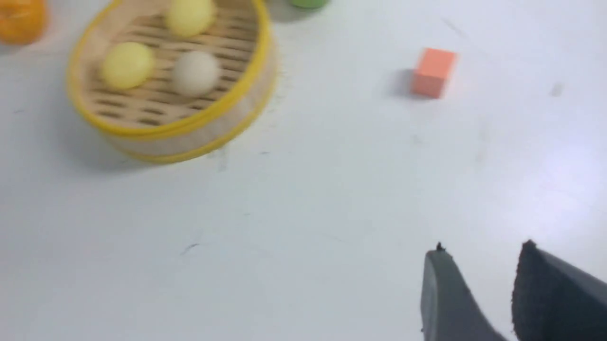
Prompt: How much distance separates the camera from the spot at pixel 353,317, in cm?
Response: I'd say 39.1 centimeters.

Prompt: What's the depth of the basket at 189,136 in this frame, in cm?
Response: The depth is 45.3 centimeters.

Prompt: How far is the spot at pixel 197,251 from where the picture was taken, in cm?
Response: The camera is 44.0 centimeters from the spot at pixel 197,251.

Prompt: Seen from the camera, which is farther off, the spot at pixel 68,305 or the spot at pixel 160,36?
Response: The spot at pixel 160,36 is farther.

Prompt: Compute the depth of the spot at pixel 257,309 in camera coordinates. Measure in cm.
Response: Somewhere near 40.8 centimeters.

Prompt: I'd like to know the distance between the basket at 189,136 and the spot at pixel 353,317. Measure in cm.
Response: 24.6 centimeters or so.

Prompt: depth of the spot at pixel 147,226
Measure in cm.
Response: It's about 46.1 centimeters away.

